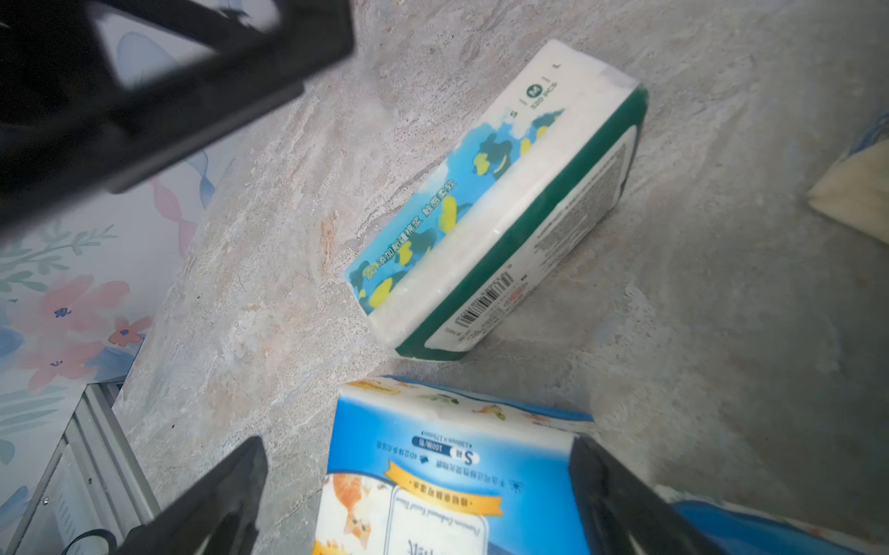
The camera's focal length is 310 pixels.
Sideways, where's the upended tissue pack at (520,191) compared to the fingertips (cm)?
right 4.1
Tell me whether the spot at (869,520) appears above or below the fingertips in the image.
below
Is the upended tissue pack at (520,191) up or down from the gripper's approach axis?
up
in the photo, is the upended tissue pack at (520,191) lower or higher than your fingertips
higher
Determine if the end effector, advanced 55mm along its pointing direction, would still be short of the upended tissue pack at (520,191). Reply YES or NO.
YES
